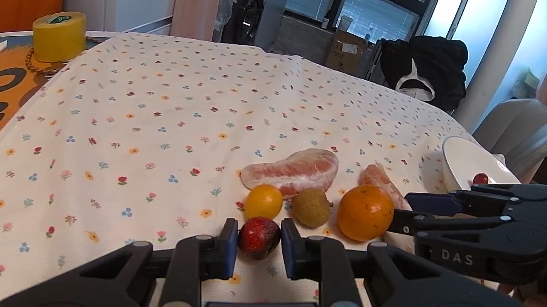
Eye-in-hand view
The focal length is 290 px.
Operator: Looking at the picture, what's the actual width of the small red fruit at x=259, y=238? Answer in centimetres. Reply in plain English.
Robot: For the small red fruit at x=259, y=238, the width is 2.1 cm.
Operator: Which is at less depth: the brownish-green fruit at x=311, y=207 or the small red fruit at x=259, y=238? Reply in plain English.
Robot: Comparing the brownish-green fruit at x=311, y=207 and the small red fruit at x=259, y=238, the smaller distance from the camera belongs to the small red fruit.
Operator: Which is nearer to the camera, would you say: the small yellow fruit at x=263, y=201 or the yellow tape roll? Reply in plain English.
Robot: Of the small yellow fruit at x=263, y=201 and the yellow tape roll, the one in front from the camera's view is the small yellow fruit.
Operator: Which one is more in the foreground, the long pomelo segment or the white flowery tablecloth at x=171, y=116? Reply in plain English.
Robot: Looking at the long pomelo segment and the white flowery tablecloth, the camera sits closer to the long pomelo segment.
Operator: Checking: how far is the small yellow fruit at x=263, y=201 from the small red fruit at x=259, y=238? Answer in centimetres. Reply in plain English.
Robot: From the small yellow fruit at x=263, y=201 to the small red fruit at x=259, y=238 it is 4.5 cm.
